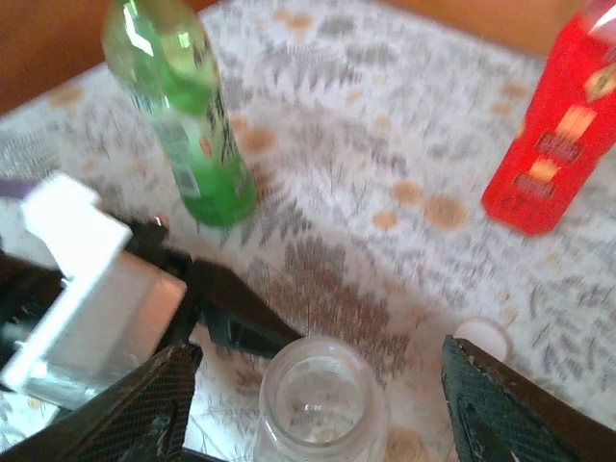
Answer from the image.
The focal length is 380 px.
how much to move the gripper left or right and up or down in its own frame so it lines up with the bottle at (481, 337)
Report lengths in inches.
Right by 5.0 in; down by 4.9 in.

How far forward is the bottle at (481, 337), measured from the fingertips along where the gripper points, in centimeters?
Approx. 14.4 cm.

